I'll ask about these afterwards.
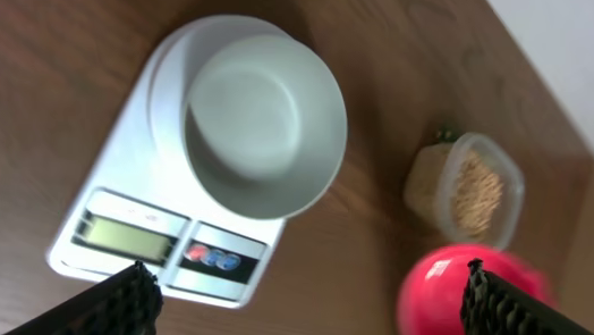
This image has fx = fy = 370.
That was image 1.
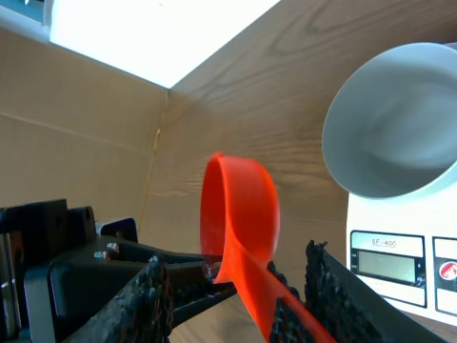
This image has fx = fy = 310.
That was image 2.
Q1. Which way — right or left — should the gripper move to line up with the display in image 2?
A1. right

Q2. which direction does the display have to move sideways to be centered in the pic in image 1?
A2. right

